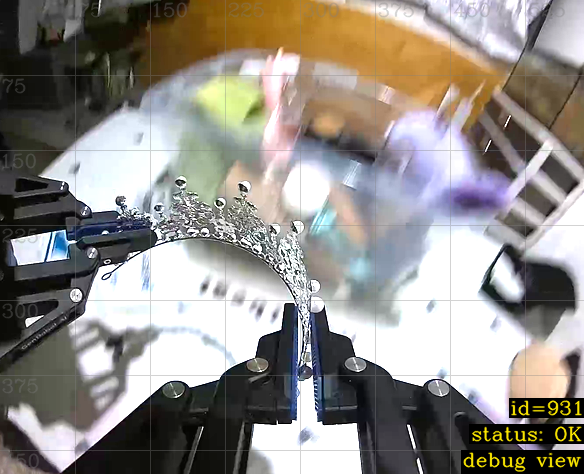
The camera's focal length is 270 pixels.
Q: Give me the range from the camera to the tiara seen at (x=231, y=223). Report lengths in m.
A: 0.168 m
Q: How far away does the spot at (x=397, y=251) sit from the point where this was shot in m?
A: 0.283 m
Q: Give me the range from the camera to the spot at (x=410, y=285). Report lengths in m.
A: 0.400 m
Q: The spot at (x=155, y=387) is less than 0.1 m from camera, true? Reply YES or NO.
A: NO
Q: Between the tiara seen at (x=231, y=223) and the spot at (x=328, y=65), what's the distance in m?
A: 0.979 m
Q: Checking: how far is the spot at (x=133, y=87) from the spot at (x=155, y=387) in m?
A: 1.501 m
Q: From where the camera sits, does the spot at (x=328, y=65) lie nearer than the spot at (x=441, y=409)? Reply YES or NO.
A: NO
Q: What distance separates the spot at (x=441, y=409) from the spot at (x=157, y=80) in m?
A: 1.538 m
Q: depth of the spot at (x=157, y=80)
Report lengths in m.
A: 1.095 m
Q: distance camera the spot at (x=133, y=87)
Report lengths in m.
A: 1.121 m
